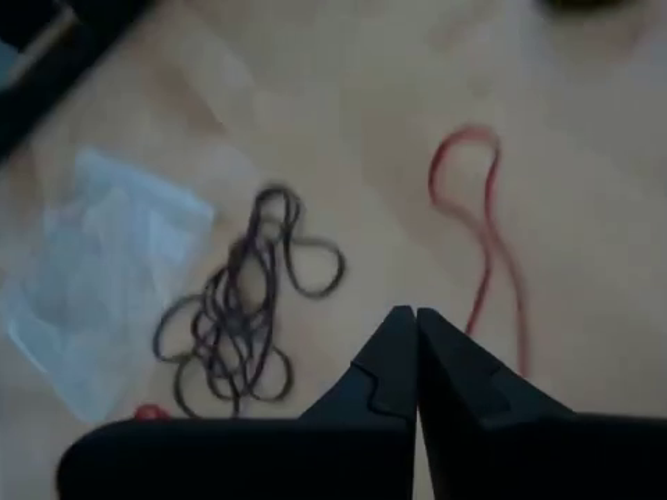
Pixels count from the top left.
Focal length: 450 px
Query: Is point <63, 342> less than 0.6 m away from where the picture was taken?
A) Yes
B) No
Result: A)
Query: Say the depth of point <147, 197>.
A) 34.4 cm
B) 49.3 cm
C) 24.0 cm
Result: A)
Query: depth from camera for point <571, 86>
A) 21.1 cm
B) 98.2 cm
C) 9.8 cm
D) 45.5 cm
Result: A)
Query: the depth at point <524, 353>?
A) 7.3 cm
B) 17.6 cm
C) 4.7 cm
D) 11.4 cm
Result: B)
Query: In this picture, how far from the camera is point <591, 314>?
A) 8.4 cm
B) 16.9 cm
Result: B)
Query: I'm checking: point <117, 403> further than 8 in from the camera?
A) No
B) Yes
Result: B)
